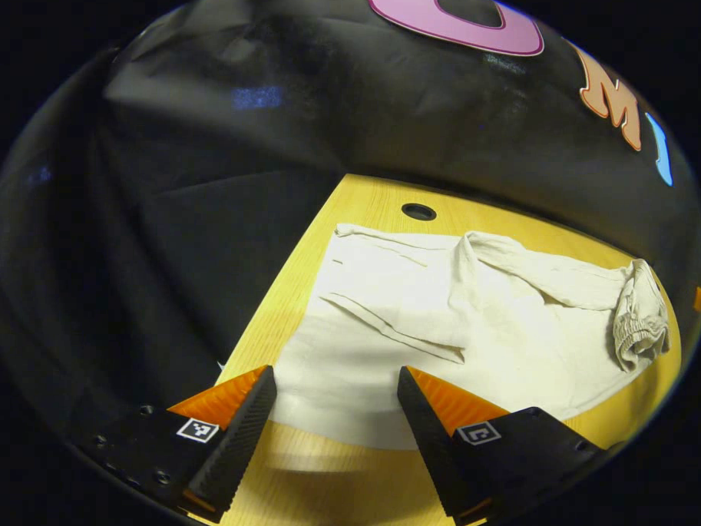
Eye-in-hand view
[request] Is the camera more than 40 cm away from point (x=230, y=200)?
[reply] No.
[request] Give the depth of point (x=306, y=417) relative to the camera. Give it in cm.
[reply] 11.5
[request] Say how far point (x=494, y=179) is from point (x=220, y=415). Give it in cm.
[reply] 31.0
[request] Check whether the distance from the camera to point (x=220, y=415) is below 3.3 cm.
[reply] No.
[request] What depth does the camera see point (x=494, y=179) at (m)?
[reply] 0.218
